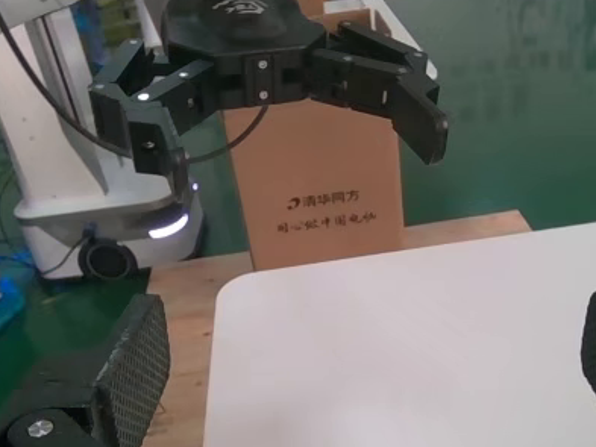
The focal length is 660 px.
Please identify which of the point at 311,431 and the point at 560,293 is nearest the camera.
point at 311,431
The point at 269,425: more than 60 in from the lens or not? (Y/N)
N.
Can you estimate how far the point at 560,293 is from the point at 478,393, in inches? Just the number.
8
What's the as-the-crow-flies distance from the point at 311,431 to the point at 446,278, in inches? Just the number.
11
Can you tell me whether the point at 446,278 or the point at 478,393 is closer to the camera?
point at 478,393
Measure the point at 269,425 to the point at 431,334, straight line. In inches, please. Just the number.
8
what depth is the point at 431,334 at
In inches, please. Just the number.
28
